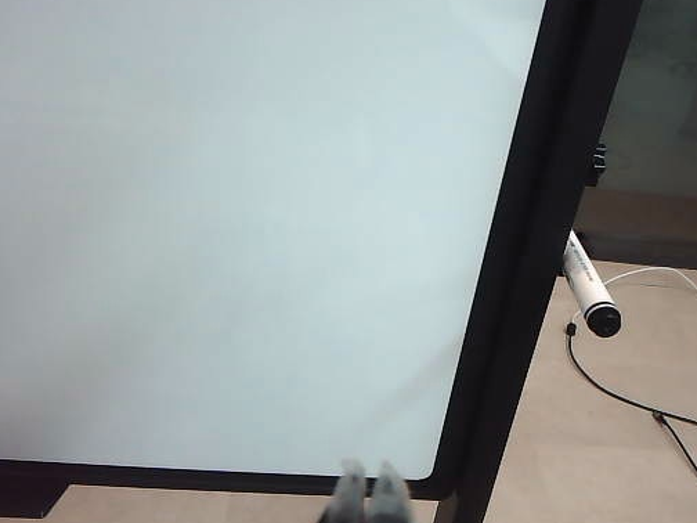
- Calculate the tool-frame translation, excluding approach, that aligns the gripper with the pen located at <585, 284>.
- The gripper should go 8.0 centimeters to the right and 8.9 centimeters down.
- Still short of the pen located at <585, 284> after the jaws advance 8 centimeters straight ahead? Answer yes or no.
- yes
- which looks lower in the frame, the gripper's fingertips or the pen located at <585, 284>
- In the frame, the gripper's fingertips appear lower than the pen located at <585, 284>.
